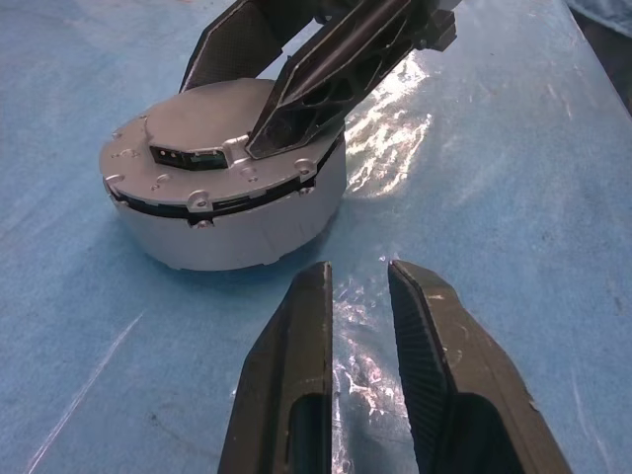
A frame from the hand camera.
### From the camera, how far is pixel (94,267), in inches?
Roughly 6.1 inches

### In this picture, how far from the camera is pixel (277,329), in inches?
Roughly 2.8 inches

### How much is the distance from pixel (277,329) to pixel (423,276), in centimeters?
Roughly 3.4 centimeters

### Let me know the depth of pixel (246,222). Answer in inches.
Roughly 4.9 inches

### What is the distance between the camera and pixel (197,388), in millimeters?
Roughly 125 millimeters

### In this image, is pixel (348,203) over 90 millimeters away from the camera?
Yes

